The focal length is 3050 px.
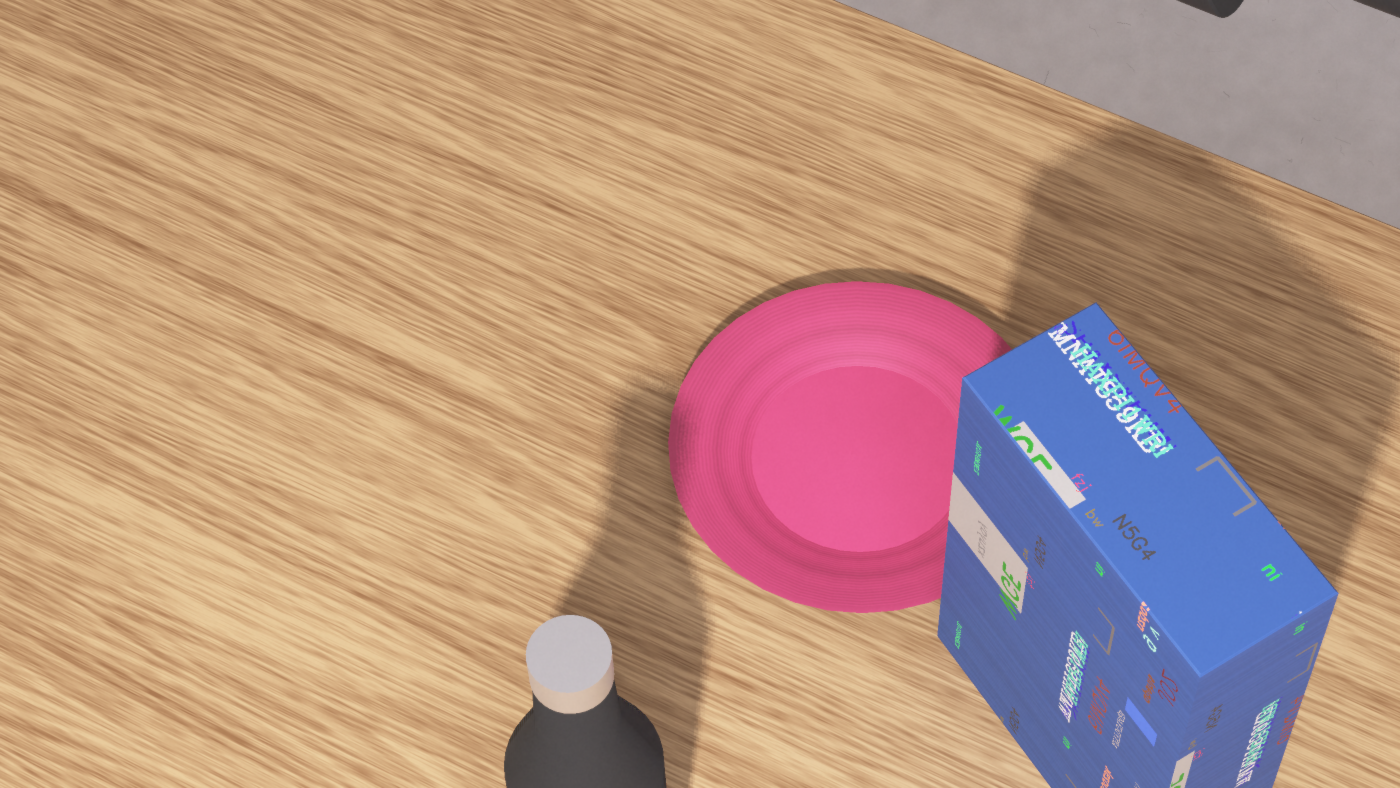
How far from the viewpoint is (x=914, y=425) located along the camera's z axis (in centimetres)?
136.5

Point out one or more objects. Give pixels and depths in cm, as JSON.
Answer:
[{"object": "box", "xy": [1120, 575], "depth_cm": 108.6}]

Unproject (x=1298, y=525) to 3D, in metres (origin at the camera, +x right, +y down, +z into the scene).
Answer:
(0.263, 0.058, 1.339)

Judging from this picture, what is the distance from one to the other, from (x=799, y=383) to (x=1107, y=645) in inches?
11.22

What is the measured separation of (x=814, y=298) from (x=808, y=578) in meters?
0.141

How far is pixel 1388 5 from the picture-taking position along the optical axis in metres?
1.166

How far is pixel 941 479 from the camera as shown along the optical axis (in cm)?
135.1

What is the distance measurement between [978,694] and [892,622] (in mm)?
50

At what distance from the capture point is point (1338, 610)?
131.7 cm

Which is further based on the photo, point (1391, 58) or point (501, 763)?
point (1391, 58)

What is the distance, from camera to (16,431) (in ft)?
4.526

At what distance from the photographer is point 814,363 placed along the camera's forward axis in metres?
1.381

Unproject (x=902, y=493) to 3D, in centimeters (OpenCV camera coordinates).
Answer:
(8.9, 4.4, 134.7)

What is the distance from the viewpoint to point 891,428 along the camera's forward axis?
136.5 centimetres

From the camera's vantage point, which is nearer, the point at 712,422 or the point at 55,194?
the point at 712,422

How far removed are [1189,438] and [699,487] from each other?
0.289 metres

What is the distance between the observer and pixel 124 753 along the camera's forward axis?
129.6 cm

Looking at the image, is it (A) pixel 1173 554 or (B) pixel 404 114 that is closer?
(A) pixel 1173 554
